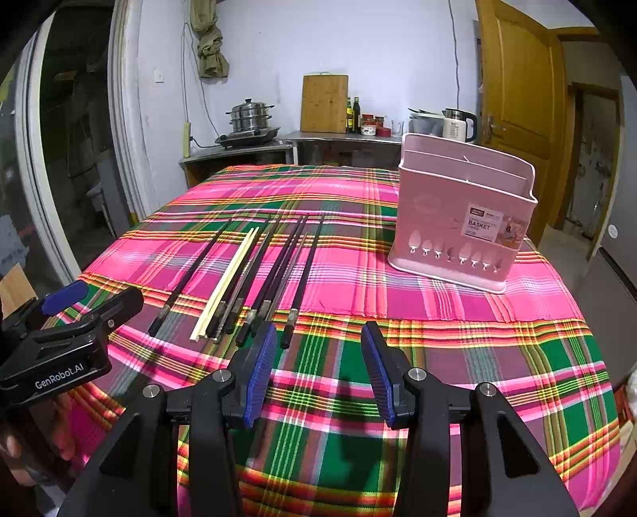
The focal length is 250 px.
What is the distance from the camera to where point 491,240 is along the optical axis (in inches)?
7.62

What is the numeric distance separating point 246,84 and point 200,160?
0.705m

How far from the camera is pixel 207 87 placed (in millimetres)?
1352

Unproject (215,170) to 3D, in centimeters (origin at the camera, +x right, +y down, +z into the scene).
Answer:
(-65.8, -63.0, 142.3)

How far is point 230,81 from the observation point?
1339mm

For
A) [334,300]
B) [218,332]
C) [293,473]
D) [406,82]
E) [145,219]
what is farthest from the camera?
[406,82]

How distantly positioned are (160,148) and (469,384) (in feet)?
5.139

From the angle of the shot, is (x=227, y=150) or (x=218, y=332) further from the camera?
(x=227, y=150)

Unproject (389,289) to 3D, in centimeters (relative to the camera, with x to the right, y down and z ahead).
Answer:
(7.0, 2.1, 22.8)

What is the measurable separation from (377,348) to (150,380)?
0.179 metres

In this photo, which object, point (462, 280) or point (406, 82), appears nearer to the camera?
point (462, 280)

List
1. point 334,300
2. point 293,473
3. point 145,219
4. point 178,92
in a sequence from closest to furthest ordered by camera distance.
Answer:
point 293,473, point 334,300, point 145,219, point 178,92

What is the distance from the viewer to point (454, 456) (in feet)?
0.322

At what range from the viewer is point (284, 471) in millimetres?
103

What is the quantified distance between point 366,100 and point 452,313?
1.659 meters

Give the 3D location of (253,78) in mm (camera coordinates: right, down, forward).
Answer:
(-453, -1348, 1332)

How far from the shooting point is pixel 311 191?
441 millimetres

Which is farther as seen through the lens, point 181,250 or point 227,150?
point 227,150

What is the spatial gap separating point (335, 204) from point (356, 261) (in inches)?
6.29

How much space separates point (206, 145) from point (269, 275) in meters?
1.679

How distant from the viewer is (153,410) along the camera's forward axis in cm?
5.4

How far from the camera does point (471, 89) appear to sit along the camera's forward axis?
113.9 cm

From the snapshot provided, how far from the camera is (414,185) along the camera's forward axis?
0.204 metres
